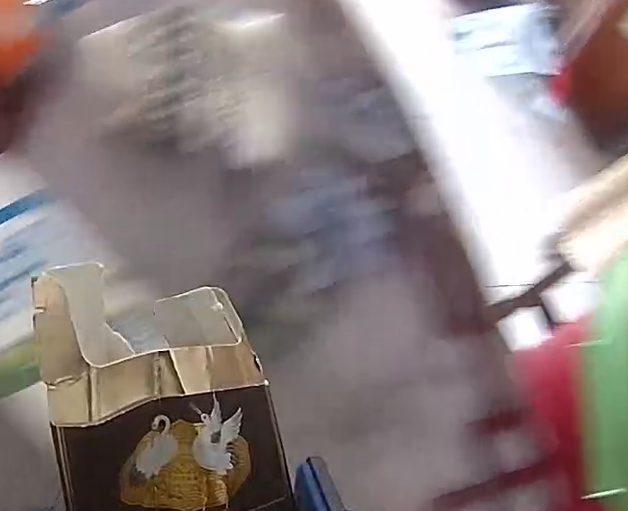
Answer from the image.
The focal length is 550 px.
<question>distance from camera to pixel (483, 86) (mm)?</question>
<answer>1983 mm or so.</answer>
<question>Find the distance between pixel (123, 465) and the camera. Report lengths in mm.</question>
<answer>It's 90 mm away.</answer>
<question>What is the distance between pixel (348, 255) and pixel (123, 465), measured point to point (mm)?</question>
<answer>Looks like 192 mm.</answer>
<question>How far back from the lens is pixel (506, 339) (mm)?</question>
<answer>Approximately 286 mm.</answer>
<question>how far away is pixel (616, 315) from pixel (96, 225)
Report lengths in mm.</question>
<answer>They're about 260 mm apart.</answer>
